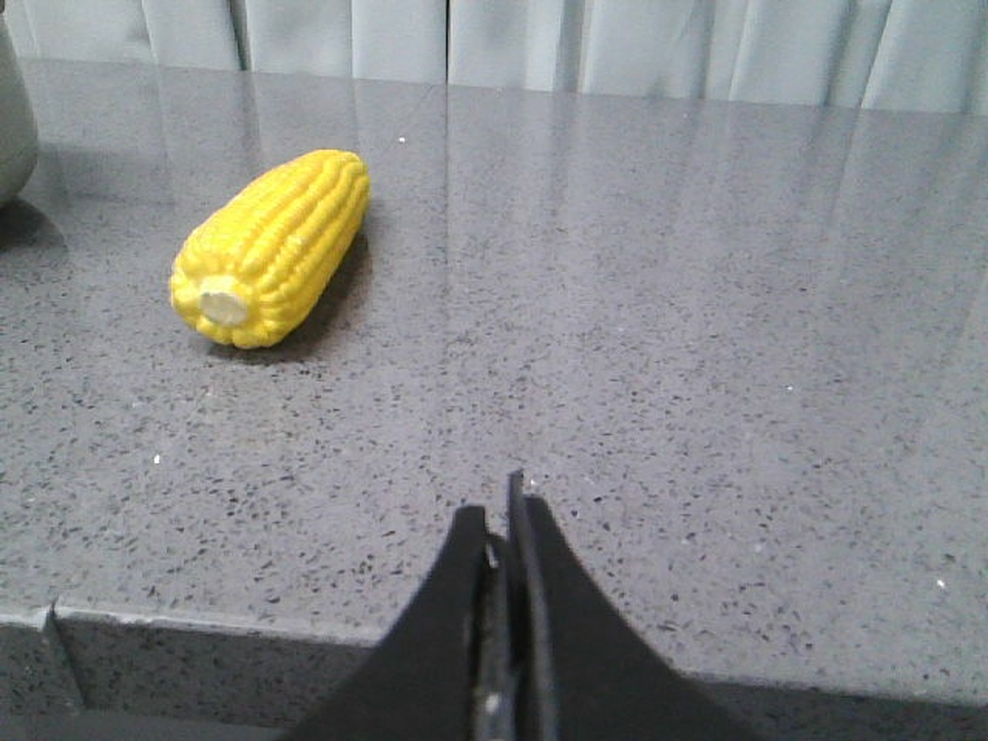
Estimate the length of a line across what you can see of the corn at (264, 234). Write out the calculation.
Actual span ≈ 4.9 cm
Endpoints: (220, 208), (331, 275)
Apparent span = sqrt((331 - 220)^2 + (275 - 208)^2) = 130 px
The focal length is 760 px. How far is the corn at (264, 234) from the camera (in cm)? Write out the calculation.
Distance from the camera = focal length * actual span / apparent span = 760 * 4.9 / 130 = 28.6 cm
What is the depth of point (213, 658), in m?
0.187
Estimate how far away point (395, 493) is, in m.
0.227
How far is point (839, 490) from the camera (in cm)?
23.7
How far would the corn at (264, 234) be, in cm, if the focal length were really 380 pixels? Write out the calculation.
Distance from the camera = focal length * actual span / apparent span = 380 * 4.9 / 130 = 14.3 cm
